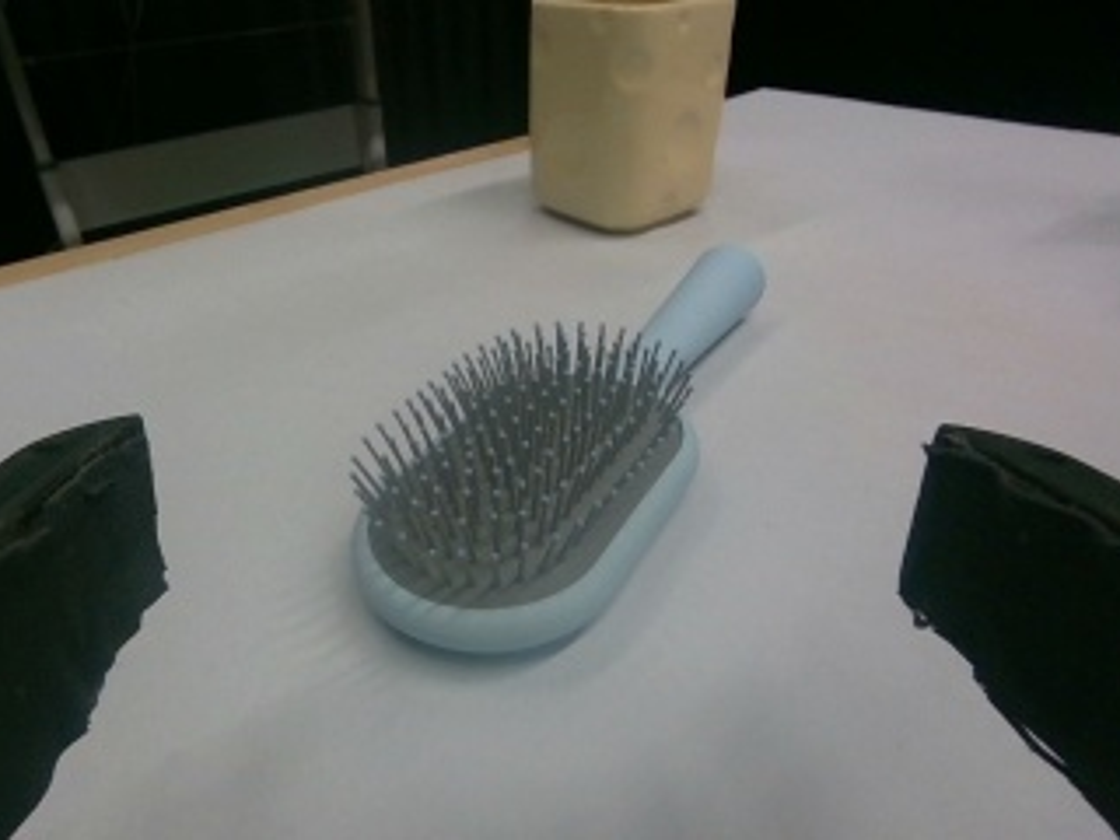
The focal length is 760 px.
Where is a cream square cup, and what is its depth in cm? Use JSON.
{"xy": [631, 57], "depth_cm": 35.8}
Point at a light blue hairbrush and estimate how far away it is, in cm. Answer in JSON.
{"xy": [526, 467], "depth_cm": 19.1}
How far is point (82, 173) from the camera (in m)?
1.655
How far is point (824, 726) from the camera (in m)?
0.166
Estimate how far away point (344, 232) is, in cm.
44.1
